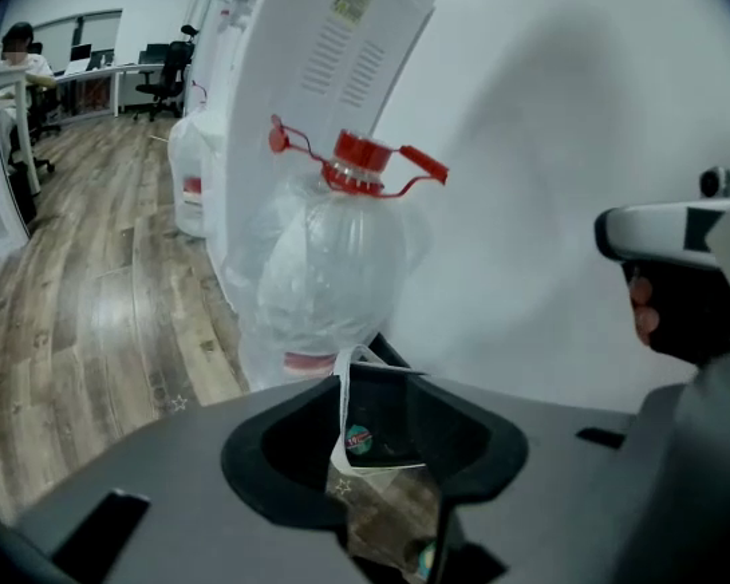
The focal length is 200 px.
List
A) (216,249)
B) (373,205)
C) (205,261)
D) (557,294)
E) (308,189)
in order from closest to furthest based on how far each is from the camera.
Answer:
(308,189) < (373,205) < (557,294) < (216,249) < (205,261)

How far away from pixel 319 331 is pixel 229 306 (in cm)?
46.4

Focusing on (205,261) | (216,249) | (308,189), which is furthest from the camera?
(205,261)

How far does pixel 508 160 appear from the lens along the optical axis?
23.2cm

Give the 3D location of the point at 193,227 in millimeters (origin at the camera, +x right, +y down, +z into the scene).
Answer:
(-620, -225, 587)

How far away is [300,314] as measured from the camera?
19.4cm

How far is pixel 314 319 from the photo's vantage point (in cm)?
20.6

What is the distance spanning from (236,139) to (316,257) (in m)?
0.234

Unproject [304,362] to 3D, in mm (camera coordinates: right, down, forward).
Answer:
(-92, 109, 299)

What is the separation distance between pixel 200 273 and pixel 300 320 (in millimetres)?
593

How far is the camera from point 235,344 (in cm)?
47.8

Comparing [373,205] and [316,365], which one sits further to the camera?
[316,365]

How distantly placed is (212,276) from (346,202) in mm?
604

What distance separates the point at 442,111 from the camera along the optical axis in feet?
0.856

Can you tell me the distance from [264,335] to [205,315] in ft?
1.371

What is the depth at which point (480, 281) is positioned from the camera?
1.085 ft

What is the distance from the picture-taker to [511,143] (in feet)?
0.719

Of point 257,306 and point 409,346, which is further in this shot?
point 409,346

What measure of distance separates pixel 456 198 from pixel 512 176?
0.099 metres

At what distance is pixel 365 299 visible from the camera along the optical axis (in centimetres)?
24.1

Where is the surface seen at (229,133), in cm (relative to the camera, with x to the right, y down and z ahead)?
(-19.1, -21.8, 20.5)

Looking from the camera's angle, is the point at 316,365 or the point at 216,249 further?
the point at 216,249

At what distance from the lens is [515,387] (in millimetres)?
334
